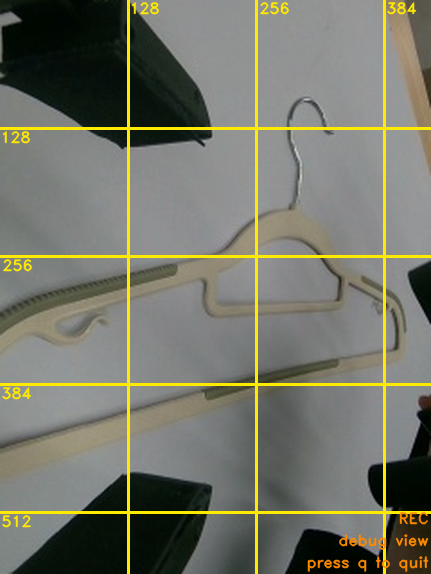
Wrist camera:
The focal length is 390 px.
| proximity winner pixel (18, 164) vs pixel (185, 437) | pixel (18, 164) |
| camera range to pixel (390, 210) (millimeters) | 375 |
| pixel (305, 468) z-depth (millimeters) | 316 |
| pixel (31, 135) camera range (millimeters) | 153 |
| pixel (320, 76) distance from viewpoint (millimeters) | 279 |
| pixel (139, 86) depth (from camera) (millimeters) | 69 |
